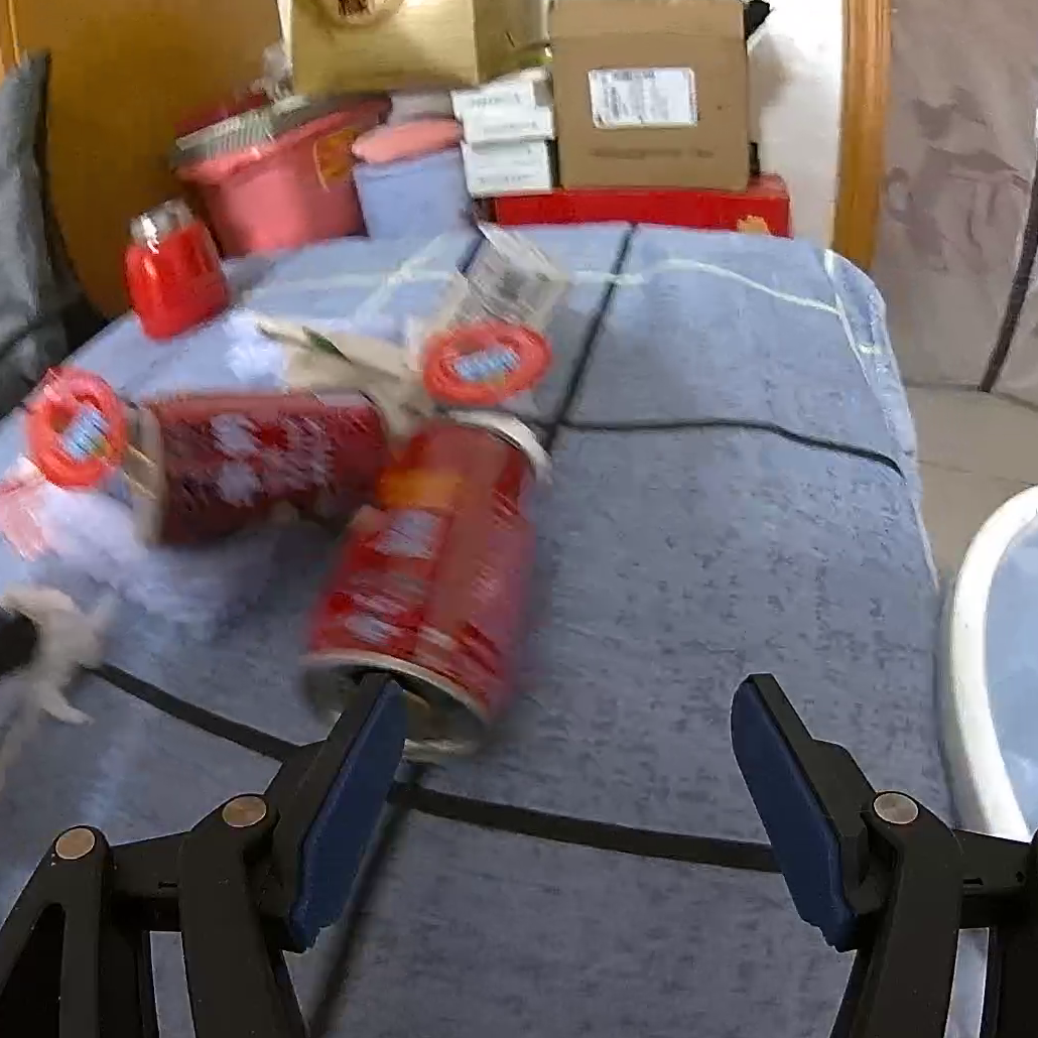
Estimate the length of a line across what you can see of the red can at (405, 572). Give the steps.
Actual span ≈ 4.8 cm
Edge pixels: (341, 557), (525, 602)
Apparent span = sqrt((525 - 341)^2 + (602 - 557)^2) = 189 px
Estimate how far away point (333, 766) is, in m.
0.084
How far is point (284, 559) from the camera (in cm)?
21.3
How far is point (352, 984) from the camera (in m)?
0.108
